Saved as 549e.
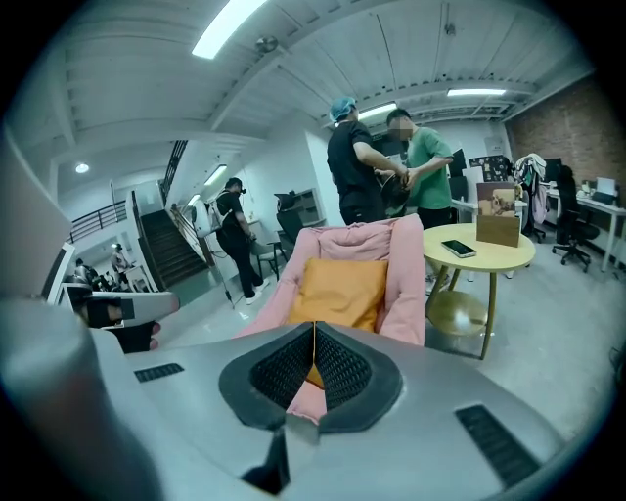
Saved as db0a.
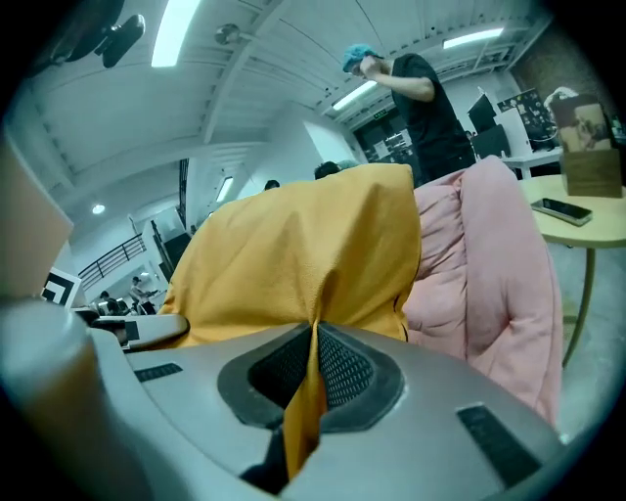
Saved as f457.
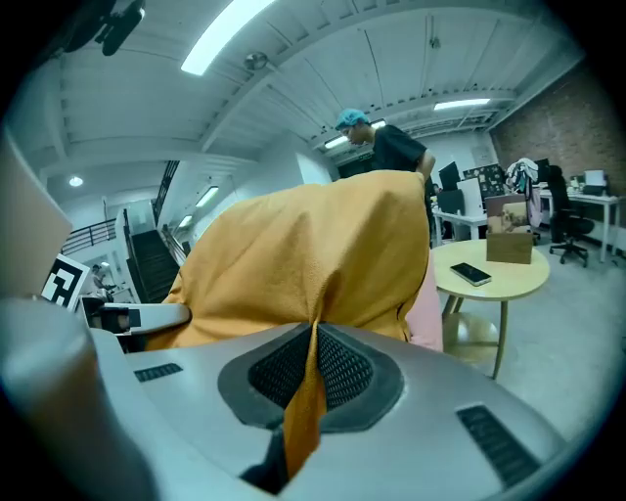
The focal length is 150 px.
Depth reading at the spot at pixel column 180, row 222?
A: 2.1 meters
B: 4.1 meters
B
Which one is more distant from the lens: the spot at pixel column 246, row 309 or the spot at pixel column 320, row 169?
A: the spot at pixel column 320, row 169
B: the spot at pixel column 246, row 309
A
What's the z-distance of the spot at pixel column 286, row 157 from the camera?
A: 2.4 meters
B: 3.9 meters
A
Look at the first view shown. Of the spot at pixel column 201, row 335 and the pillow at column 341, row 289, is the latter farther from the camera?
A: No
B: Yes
A
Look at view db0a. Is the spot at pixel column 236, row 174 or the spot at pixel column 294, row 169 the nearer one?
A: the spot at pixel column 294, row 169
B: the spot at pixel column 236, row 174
A
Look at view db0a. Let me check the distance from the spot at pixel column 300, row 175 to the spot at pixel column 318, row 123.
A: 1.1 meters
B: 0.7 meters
A
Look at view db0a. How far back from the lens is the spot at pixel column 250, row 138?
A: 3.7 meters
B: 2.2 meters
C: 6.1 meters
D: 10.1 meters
B
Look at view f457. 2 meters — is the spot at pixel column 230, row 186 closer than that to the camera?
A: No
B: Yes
A
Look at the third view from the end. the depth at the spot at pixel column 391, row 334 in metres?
0.4 meters.
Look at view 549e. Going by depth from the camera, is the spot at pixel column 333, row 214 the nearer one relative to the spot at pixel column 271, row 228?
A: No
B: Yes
B
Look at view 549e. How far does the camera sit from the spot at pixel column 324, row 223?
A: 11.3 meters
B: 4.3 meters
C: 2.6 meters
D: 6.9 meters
C
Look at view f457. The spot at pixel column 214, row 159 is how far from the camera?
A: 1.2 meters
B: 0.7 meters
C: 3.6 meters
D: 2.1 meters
D
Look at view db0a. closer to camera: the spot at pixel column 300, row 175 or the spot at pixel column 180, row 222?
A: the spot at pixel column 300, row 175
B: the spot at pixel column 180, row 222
A
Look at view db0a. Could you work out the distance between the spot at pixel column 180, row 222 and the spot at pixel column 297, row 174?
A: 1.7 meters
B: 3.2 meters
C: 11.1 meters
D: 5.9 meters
D
